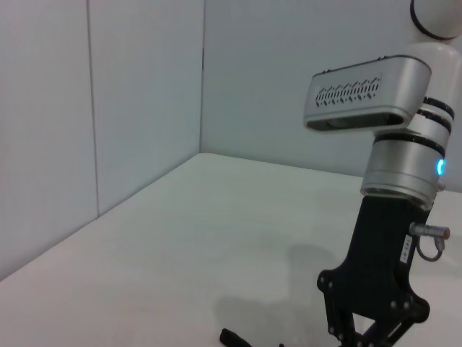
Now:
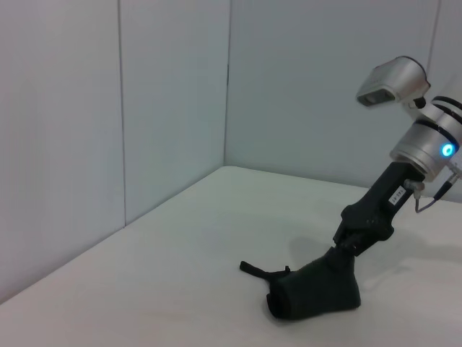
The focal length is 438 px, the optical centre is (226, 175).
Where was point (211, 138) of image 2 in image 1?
[186, 125]
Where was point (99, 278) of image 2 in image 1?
[71, 273]
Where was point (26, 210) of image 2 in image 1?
out of view
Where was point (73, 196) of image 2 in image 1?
[41, 188]
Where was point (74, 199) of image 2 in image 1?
[43, 191]
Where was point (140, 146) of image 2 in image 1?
[112, 134]
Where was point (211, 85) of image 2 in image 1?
[185, 70]
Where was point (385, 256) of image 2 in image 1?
hidden
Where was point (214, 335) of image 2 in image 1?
[192, 329]
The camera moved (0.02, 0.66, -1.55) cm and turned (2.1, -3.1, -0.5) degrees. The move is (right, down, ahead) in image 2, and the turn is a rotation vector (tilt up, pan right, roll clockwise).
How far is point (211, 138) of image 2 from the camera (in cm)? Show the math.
Match in image 1: (186, 125)
Lens distortion: small
With the camera's turn undone = (186, 125) rotated by (-2.1, 3.1, 0.5) degrees = (210, 141)
Parallax in y = 141 - 138 = 3 px, too small to triangulate
Estimated depth ≈ 93.3 cm
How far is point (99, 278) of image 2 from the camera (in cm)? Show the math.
Match in image 1: (71, 273)
Lens distortion: small
With the camera's turn undone = (71, 273) rotated by (-2.1, 3.1, 0.5) degrees = (95, 287)
Parallax in y = 287 - 278 = 9 px, too small to triangulate
Estimated depth ≈ 54.4 cm
